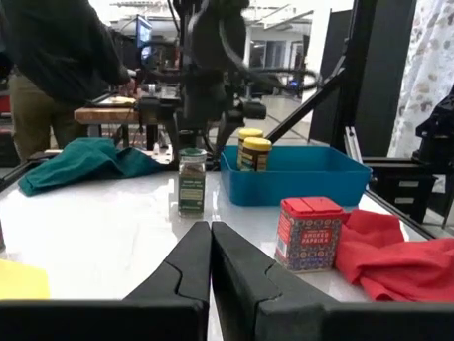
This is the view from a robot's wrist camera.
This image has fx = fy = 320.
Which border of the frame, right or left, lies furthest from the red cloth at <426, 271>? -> left
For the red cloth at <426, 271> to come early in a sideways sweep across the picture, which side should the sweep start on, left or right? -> right
